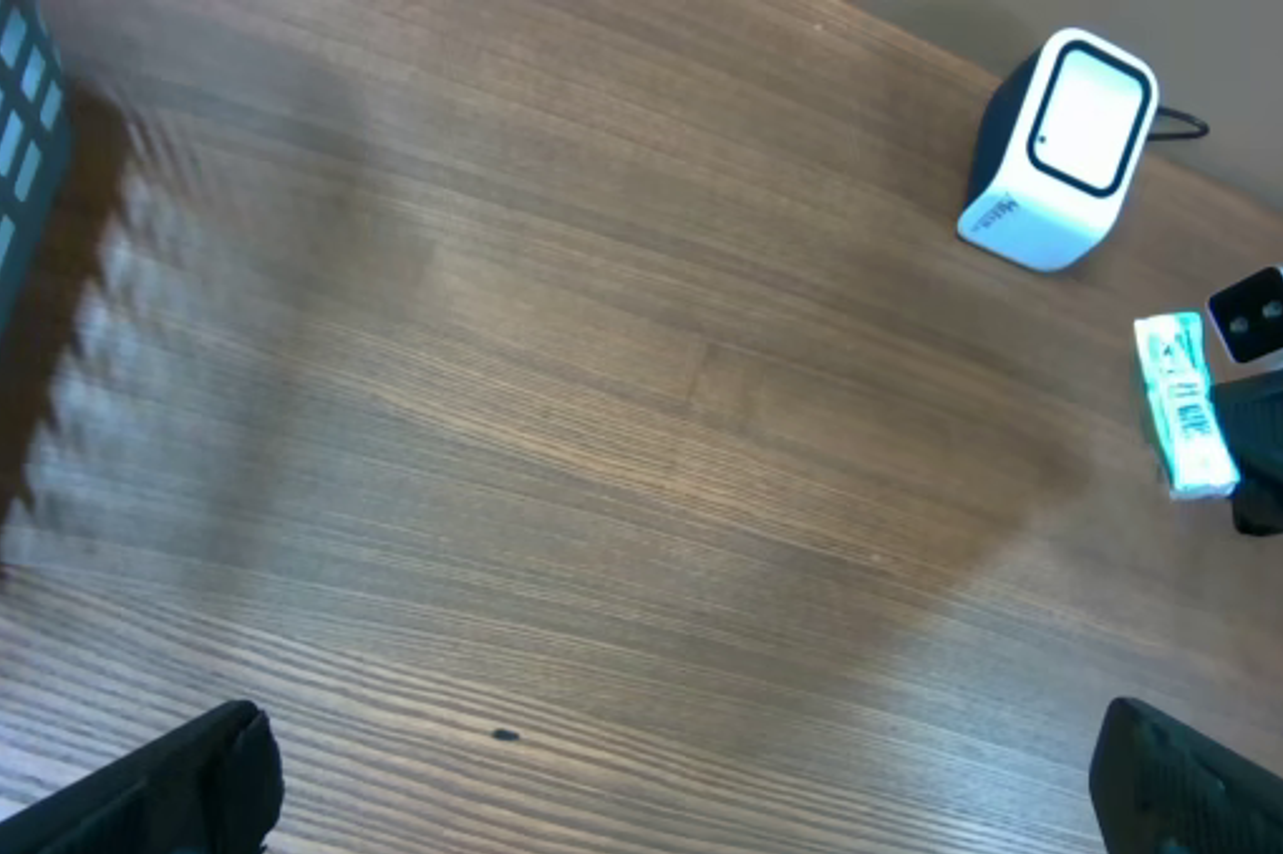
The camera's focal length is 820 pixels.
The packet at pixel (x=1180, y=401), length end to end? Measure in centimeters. 8.0 cm.
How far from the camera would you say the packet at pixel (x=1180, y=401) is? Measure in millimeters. 346 mm.
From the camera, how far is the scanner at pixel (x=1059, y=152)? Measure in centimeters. 50.4 cm.
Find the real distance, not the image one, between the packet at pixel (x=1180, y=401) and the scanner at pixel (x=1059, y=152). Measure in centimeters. 23.0 cm.
